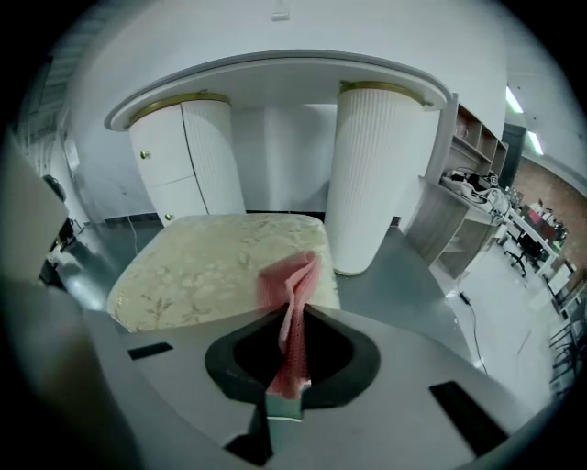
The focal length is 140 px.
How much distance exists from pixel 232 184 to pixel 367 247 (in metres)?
0.608

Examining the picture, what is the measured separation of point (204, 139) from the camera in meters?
0.336

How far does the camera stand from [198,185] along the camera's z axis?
0.392 m

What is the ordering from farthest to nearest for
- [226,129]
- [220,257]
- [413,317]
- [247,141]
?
[247,141] → [413,317] → [226,129] → [220,257]

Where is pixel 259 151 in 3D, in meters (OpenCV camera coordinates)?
(-0.211, -0.490, 0.732)

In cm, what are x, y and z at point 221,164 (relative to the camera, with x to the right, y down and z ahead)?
(-26.3, -25.2, 43.2)

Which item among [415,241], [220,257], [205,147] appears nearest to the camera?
[220,257]

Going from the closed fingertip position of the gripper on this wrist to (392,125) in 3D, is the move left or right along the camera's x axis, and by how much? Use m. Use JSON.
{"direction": "right", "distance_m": 0.257}

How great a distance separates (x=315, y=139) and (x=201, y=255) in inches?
31.47

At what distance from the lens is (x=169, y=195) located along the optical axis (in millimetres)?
355

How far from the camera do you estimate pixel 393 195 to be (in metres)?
0.384

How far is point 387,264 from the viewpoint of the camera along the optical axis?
672 millimetres

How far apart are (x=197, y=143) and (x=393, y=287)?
0.973 meters

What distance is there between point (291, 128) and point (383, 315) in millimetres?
1016

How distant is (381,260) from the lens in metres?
0.699

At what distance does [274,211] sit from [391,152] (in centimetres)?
79.7

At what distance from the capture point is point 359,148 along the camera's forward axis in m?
0.339

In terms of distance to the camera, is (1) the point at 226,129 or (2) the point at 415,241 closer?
(1) the point at 226,129

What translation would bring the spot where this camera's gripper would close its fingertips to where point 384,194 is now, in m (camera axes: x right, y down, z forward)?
(0.291, -0.181, 0.276)

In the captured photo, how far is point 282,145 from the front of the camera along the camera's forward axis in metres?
0.709

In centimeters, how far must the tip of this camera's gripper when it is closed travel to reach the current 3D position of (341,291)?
54.6

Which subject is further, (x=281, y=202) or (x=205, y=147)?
(x=281, y=202)

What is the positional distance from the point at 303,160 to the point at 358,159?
0.473 m

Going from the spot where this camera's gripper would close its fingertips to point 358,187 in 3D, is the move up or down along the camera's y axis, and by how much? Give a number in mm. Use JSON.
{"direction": "up", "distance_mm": 204}

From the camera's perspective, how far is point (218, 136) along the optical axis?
37.3 centimetres

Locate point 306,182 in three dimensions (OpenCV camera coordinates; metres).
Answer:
(0.076, -0.332, 0.839)

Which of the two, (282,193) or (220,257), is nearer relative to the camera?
(220,257)
